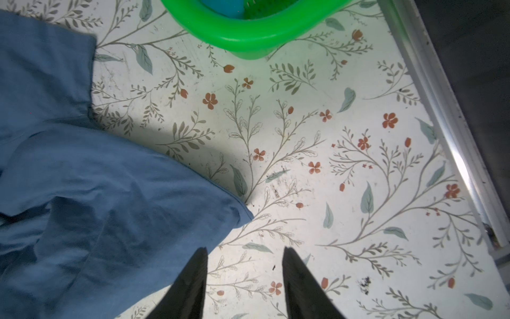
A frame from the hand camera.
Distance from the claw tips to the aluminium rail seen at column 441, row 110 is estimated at 0.252 meters.
